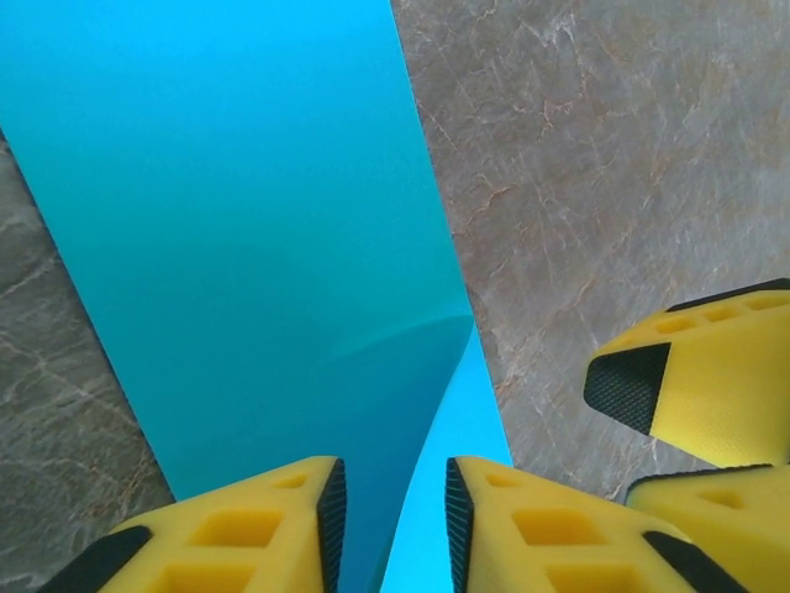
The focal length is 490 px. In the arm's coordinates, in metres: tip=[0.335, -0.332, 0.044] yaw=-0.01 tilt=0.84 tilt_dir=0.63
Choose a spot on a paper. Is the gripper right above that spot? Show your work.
Paper: pixel (220, 155)
Where the gripper would land: (317, 445)
Gap right in the picture ≈ -0.023 m
Gap up in the picture ≈ 0.065 m
Picture right, in the arm's axes = (cos(yaw), sin(yaw)) = (cos(-0.01), sin(-0.01)) = (1.000, -0.010)
Picture up, in the arm's axes = (-sin(yaw), cos(yaw)) = (0.010, 1.000)
Move = gap right × picture right + gap up × picture up = -0.023 × (1.000, -0.010) + 0.065 × (0.010, 1.000) = (-0.022, 0.065) m
Target = tip + move = (0.335, -0.332) + (-0.022, 0.065) = (0.313, -0.267) m
Distance to move = √((-0.022)² + 0.065²) = 0.069 m
Lined up (within 0.02 m)? 0.069 ≥ 0.02, so no
